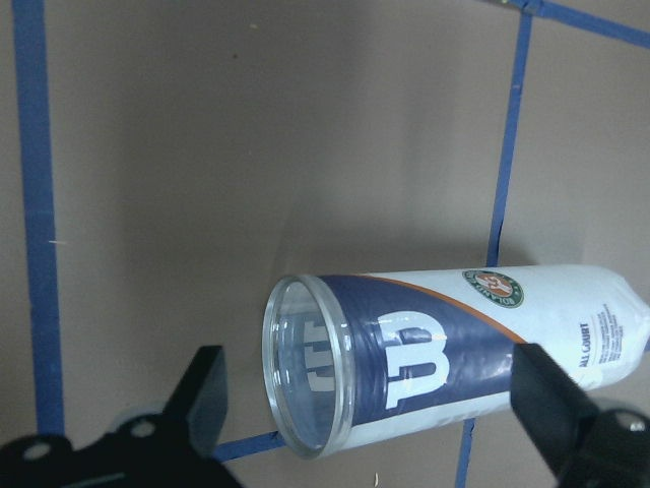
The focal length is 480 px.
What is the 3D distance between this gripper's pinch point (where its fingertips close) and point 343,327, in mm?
18

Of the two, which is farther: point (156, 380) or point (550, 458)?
point (156, 380)

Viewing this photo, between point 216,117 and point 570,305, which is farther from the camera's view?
point 570,305

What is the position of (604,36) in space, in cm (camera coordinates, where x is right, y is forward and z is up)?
(17.3, 30.2, 13.2)

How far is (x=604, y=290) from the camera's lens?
0.843ft

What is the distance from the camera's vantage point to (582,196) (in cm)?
32.5

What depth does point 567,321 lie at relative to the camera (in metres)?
0.232

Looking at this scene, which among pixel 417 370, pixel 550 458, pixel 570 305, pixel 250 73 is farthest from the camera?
pixel 570 305

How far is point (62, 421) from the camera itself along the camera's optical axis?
7.79 inches

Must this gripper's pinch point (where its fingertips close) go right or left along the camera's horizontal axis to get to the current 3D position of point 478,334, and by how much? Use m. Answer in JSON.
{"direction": "right", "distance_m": 0.050}

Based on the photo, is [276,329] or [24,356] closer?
[24,356]

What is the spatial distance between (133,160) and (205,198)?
0.107 feet

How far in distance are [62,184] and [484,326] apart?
18.0 centimetres

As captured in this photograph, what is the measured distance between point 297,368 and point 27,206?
0.128 m

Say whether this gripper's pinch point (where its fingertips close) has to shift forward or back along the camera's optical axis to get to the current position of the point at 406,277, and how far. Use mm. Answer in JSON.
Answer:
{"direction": "forward", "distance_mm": 52}

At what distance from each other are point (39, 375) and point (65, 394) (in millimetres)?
14

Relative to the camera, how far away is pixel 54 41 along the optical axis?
0.559 ft

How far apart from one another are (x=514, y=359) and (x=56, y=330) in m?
0.172

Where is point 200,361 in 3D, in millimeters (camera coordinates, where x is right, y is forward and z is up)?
(-37, 134, -34)

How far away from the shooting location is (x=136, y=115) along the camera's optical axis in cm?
18.8

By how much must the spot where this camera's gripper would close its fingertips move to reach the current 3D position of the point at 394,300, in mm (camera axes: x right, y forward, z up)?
(13, 32, 15)

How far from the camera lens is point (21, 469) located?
0.289ft

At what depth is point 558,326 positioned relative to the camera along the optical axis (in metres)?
0.228

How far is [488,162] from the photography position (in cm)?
27.8

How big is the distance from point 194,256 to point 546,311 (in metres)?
0.167

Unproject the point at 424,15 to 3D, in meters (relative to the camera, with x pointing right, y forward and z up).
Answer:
(0.046, 0.239, 0.114)

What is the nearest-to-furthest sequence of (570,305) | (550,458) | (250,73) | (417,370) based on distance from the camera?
(550,458) → (417,370) → (250,73) → (570,305)
